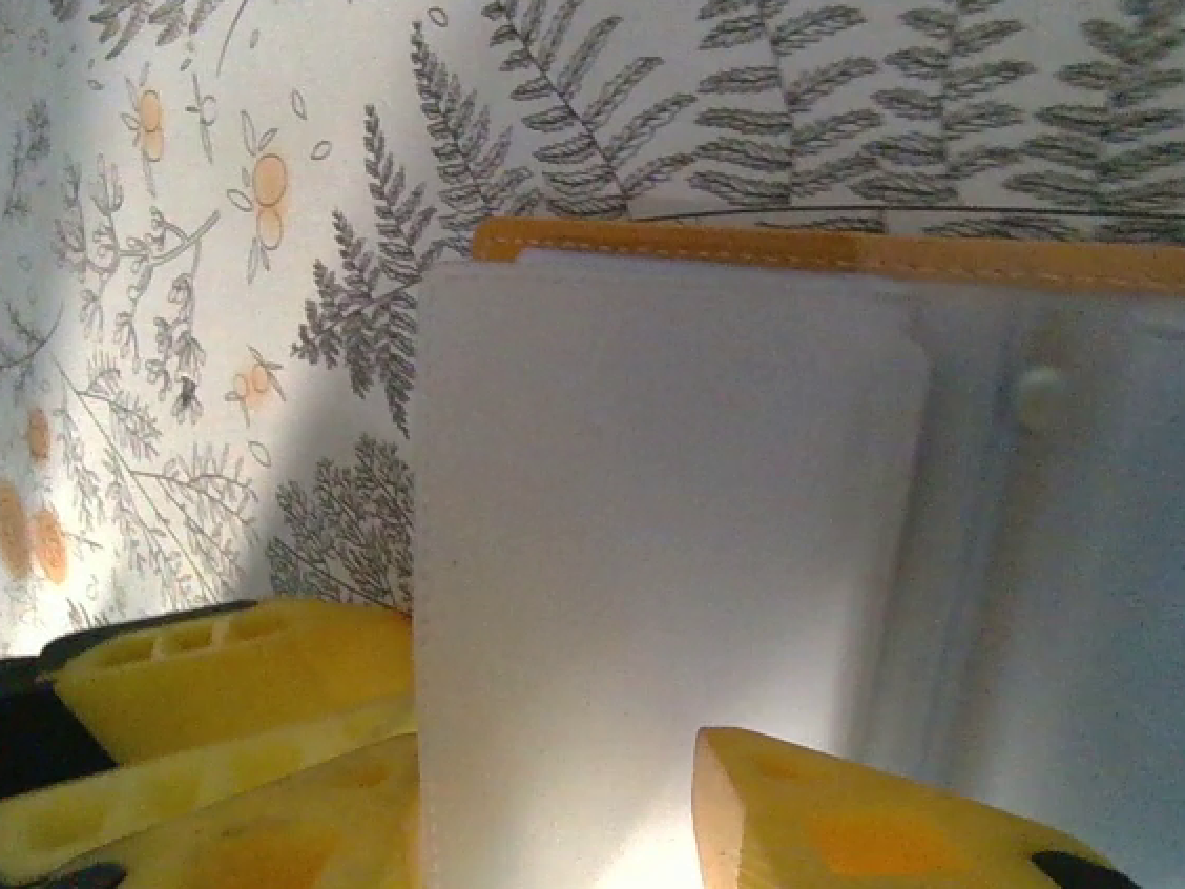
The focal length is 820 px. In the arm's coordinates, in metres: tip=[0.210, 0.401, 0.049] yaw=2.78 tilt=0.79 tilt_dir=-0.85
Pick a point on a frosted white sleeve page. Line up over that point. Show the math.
Frosted white sleeve page: pixel (641, 545)
Going straight down, the gripper lands at: (690, 706)
Gap right in the image ≈ -0.007 m
Gap up in the image ≈ 0.022 m
Image right, in the arm's axes = (cos(yaw), sin(yaw)) = (cos(2.78), sin(2.78)) = (-0.935, 0.354)
Image up, in the arm's axes = (-sin(yaw), cos(yaw)) = (-0.354, -0.935)
Move = gap right · image right + gap up · image up = -0.007 · (-0.935, 0.354) + 0.022 · (-0.354, -0.935) = (-0.001, -0.023) m
Target = tip + move = (0.210, 0.401) + (-0.001, -0.023) = (0.209, 0.378) m
Distance to move = √((-0.001)² + (-0.023)²) = 0.023 m
Lined up already (within 0.02 m)? 0.023 ≥ 0.02, so no
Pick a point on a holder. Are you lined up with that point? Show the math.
Holder: pixel (830, 251)
Going straight down, the gripper lands at: (690, 706)
Gap right in the image ≈ 0.017 m
Gap up in the image ≈ 0.060 m
Image right, in the arm's axes = (cos(yaw), sin(yaw)) = (cos(2.78), sin(2.78)) = (-0.935, 0.354)
Image up, in the arm's axes = (-sin(yaw), cos(yaw)) = (-0.354, -0.935)
Move = gap right · image right + gap up · image up = 0.017 · (-0.935, 0.354) + 0.060 · (-0.354, -0.935) = (-0.037, -0.050) m
Target = tip + move = (0.210, 0.401) + (-0.037, -0.050) = (0.173, 0.351) m
Distance to move = √((-0.037)² + (-0.050)²) = 0.062 m
Lined up (within 0.02 m)? 0.062 ≥ 0.02, so no
